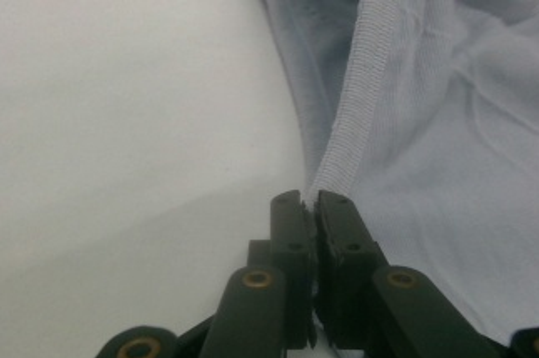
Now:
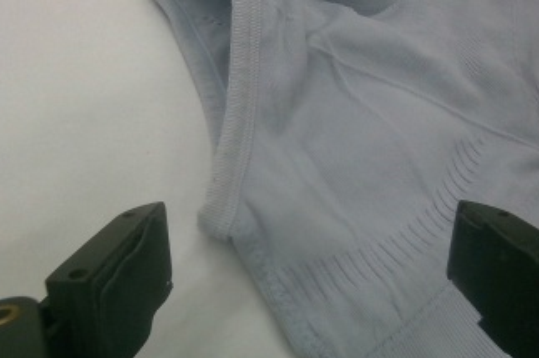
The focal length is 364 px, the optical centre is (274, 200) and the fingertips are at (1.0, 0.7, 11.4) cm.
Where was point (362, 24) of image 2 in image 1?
[518, 46]
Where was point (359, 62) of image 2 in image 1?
[502, 97]
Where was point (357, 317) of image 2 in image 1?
out of view
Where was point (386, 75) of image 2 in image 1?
[528, 118]
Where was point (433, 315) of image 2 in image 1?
out of view
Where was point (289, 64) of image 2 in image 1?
[418, 95]
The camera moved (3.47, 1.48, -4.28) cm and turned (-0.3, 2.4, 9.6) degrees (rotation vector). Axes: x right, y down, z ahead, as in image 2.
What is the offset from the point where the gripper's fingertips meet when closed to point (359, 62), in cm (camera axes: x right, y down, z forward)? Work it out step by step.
In image 1: (502, 97)
Lens distortion: small
Without the rotation = (502, 97) rotated by (0.3, -2.4, -9.6) degrees = (462, 63)
Disparity in x = 462 − 359 = 103 px
Pixels from centre = 462 − 274 = 188 px
Depth = (focal length × move right − pixels from centre × move ahead) / disparity = (364 × 3.47 − 188 × (-4.28)) / 103 = (1263.08 − (-804.64)) / 103 = 2067.72 / 103 = 20.1 cm
Right of the camera = (x − centre x) × depth / focal length = (359 − 274) × 20.1 / 364 = 4.7 cm
Down from the camera = (y − centre y) × depth / focal length = (62 − 200) × 20.1 / 364 = -7.6 cm
Offset = (right, down, depth) − fingertips = (4.7, -7.6, 20.1) − (1.0, 0.7, 11.4) = (3.7, -8.3, 8.7) cm
If I closed now, would that point be between the fingertips? no
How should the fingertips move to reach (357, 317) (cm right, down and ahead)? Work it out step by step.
In image 1: out of view, so can't triangulate
Depth ≈ 15.2 cm
Right of the camera = (x − centre x) × depth / focal length = (357 − 274) × 15.2 / 364 = 3.5 cm
Down from the camera = (y − centre y) × depth / focal length = (317 − 200) × 15.2 / 364 = 4.9 cm
Offset = (right, down, depth) − fingertips = (3.5, 4.9, 15.2) − (1.0, 0.7, 11.4) = (2.5, 4.2, 3.8) cm
If I closed now, would that point be between the fingertips? no
